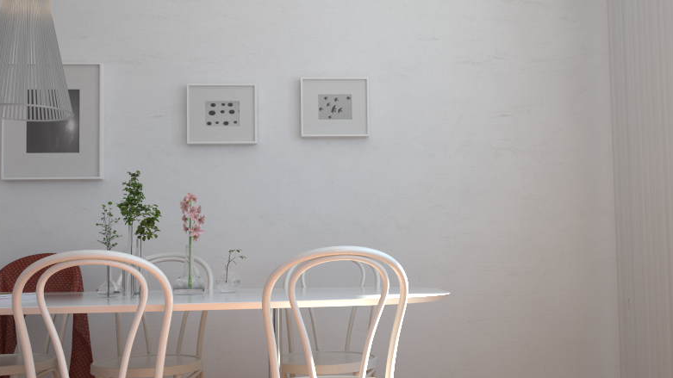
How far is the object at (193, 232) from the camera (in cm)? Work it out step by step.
Opposite edges: (189, 192), (187, 294)
Actual size ≈ 34.7 cm
Size in pixels = sqrt((189 - 187)^2 + (294 - 192)^2) = 102 px
Focal length ≈ 760 px
Depth = focal length * actual size / size in pixels = 760 * 34.7 / 102 = 258.5 cm
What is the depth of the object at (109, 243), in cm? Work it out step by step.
Opposite edges: (107, 202), (109, 297)
Actual size ≈ 30.6 cm
Size in pixels = sqrt((109 - 107)^2 + (297 - 202)^2) = 95 px
Depth = focal length * actual size / size in pixels = 760 * 30.6 / 95 = 244.8 cm
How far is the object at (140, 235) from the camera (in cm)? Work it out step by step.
Opposite edges: (134, 198), (138, 295)
Actual size ≈ 30.3 cm
Size in pixels = sqrt((138 - 134)^2 + (295 - 198)^2) = 97 px
Depth = focal length * actual size / size in pixels = 760 * 30.3 / 97 = 237.4 cm
